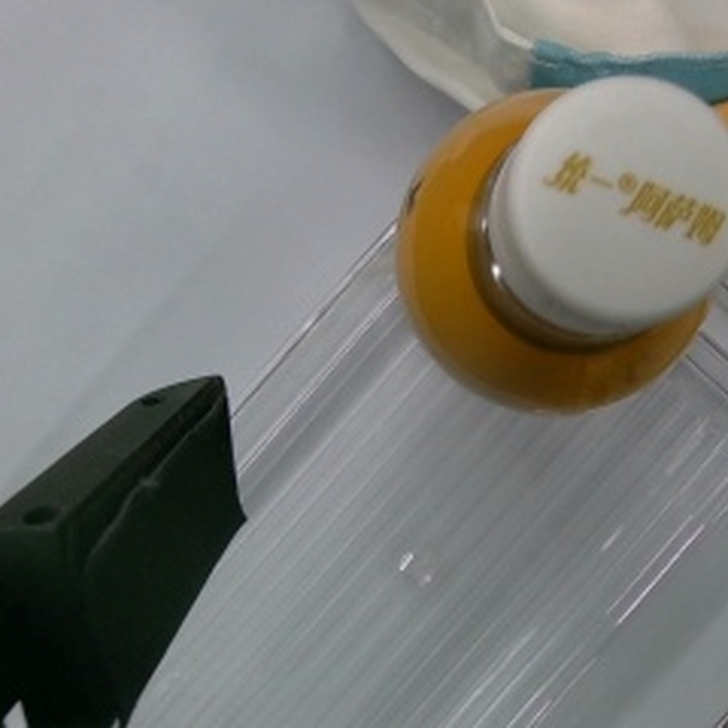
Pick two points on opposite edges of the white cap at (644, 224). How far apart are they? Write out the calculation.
Actual span ~ 2.9 cm
Edge pixels: (519, 141), (720, 275)
Apparent span = sqrt((720 - 519)**2 + (275 - 141)**2) = 242 px
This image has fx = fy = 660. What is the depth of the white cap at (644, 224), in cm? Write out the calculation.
Distance from the camera = focal length * actual span / apparent span = 660 * 2.9 / 242 = 7.9 cm
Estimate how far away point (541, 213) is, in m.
0.077
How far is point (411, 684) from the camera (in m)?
0.247
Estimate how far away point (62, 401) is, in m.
0.242
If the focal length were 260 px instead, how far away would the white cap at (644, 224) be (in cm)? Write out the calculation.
Distance from the camera = focal length * actual span / apparent span = 260 * 2.9 / 242 = 3.1 cm
